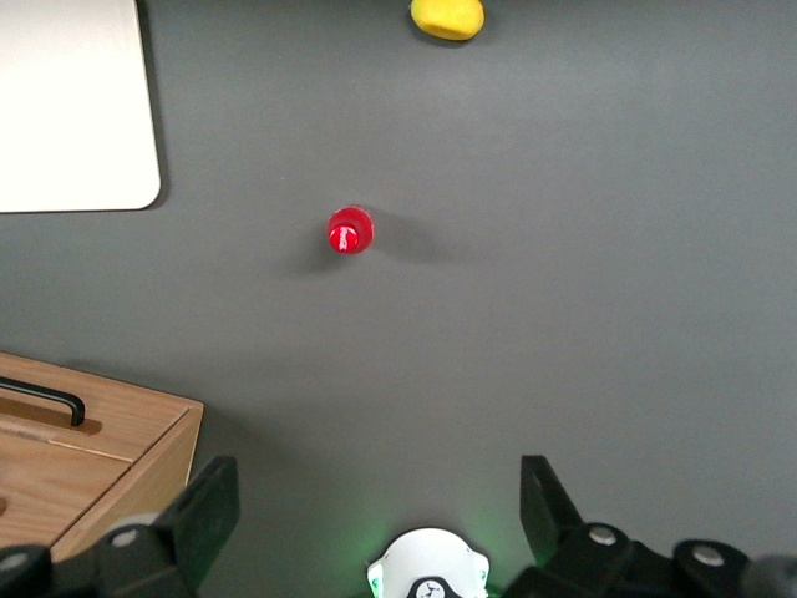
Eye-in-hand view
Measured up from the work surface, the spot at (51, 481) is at 19.3 cm.
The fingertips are 49.6 cm off the work surface.
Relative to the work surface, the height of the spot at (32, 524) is 24.0 cm.
